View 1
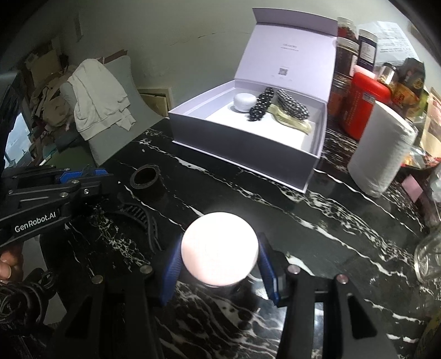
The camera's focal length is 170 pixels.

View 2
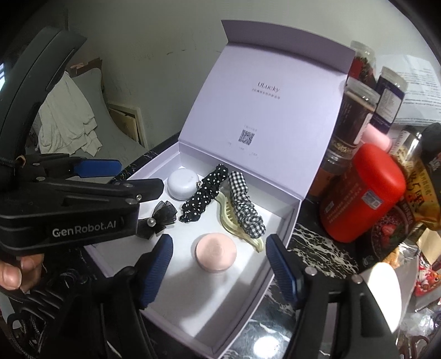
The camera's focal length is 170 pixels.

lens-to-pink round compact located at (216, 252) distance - 192 millimetres
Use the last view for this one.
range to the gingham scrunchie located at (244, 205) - 208 millimetres
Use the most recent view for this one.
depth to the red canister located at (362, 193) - 168 millimetres
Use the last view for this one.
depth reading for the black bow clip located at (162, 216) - 204 millimetres
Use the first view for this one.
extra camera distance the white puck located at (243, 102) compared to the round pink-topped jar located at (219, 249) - 228 millimetres
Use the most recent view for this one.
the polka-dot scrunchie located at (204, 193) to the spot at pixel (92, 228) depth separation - 181 millimetres
